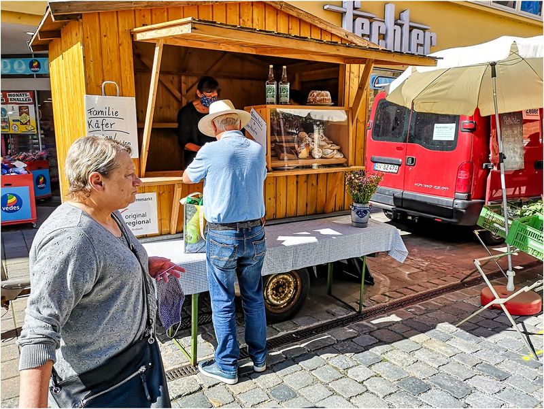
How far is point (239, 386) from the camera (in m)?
3.324
